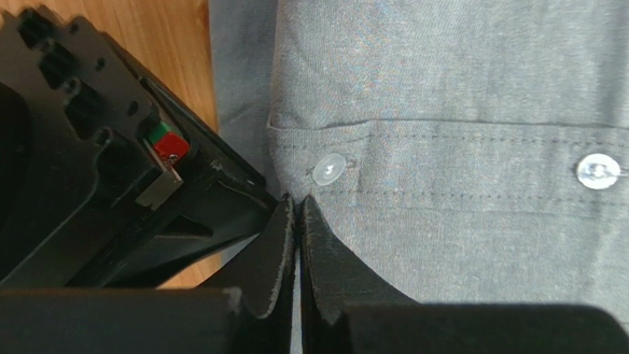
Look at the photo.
Q: Compare pixel (x=571, y=11) with pixel (x=85, y=157): which one is closer to the camera?
Options: pixel (x=85, y=157) | pixel (x=571, y=11)
A: pixel (x=85, y=157)
